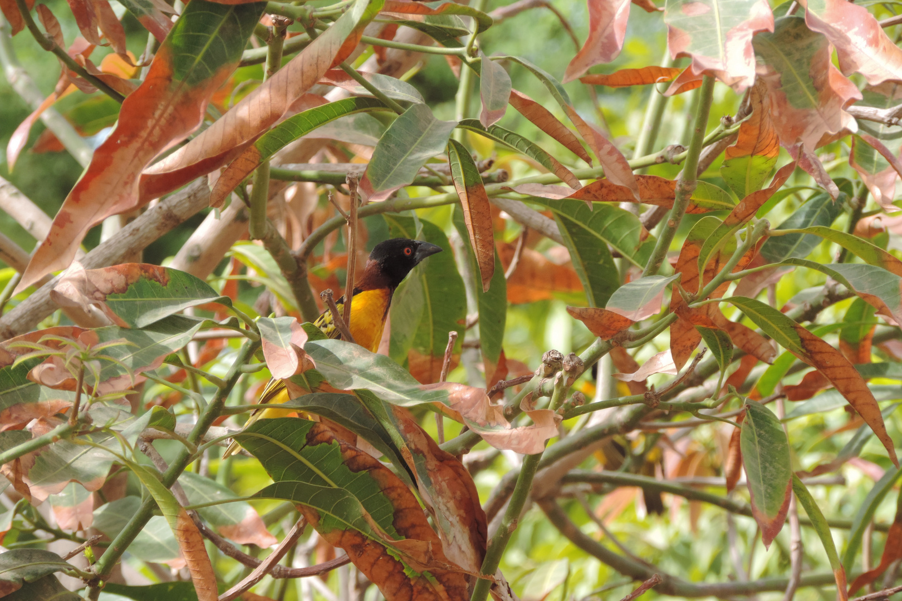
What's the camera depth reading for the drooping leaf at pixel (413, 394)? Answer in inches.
19.6 in
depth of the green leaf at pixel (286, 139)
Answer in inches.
21.7 in
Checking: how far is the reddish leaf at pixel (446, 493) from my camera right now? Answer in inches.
21.2 in
